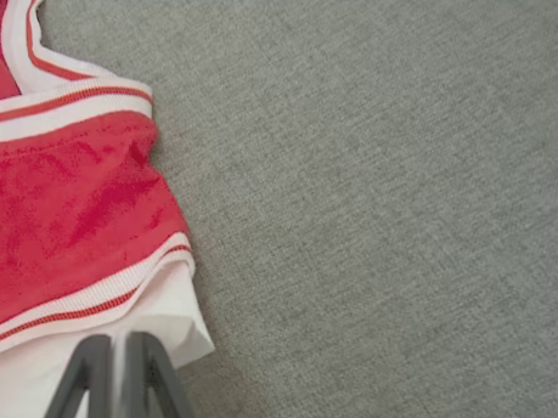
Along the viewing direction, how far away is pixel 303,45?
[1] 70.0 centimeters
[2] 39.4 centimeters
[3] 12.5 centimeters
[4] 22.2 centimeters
[4] 22.2 centimeters
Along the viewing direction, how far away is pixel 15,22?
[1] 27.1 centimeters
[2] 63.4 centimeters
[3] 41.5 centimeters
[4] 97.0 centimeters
[1] 27.1 centimeters
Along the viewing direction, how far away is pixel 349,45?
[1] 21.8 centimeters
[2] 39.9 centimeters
[1] 21.8 centimeters
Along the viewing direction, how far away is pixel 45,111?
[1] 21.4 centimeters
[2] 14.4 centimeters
[1] 21.4 centimeters
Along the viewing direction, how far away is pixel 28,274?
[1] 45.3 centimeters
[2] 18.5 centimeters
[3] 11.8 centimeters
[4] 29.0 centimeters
[2] 18.5 centimeters
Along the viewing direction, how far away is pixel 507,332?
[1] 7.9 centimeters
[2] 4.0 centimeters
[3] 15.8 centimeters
[3] 15.8 centimeters
